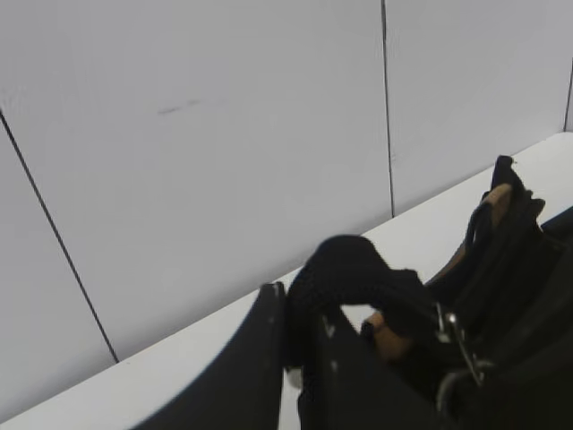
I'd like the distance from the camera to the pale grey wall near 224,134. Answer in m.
About 0.529 meters.

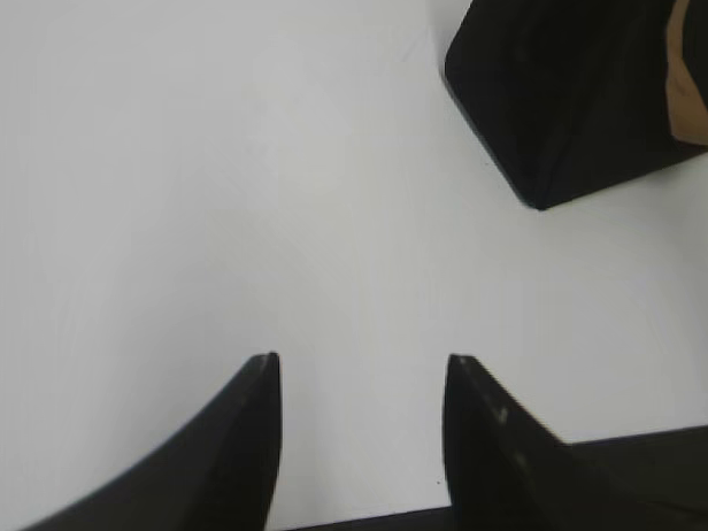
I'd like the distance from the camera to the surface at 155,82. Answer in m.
About 0.423 meters.

